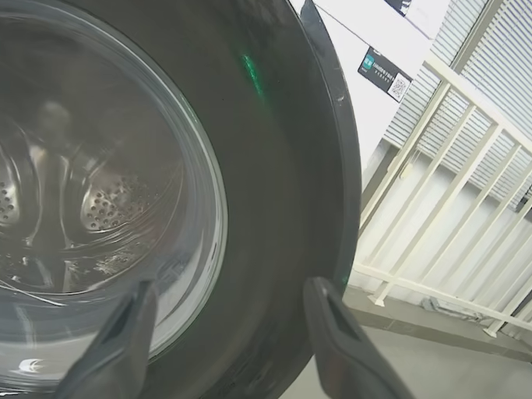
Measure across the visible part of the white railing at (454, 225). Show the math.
Actual span ≈ 83.2 cm
Opposite edges: (403, 287), (527, 138)
Apparent span = √((527 - 403)² + (287 - 138)²) = 194 px
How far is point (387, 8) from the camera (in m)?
0.35
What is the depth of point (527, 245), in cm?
190.8
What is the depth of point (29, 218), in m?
0.35
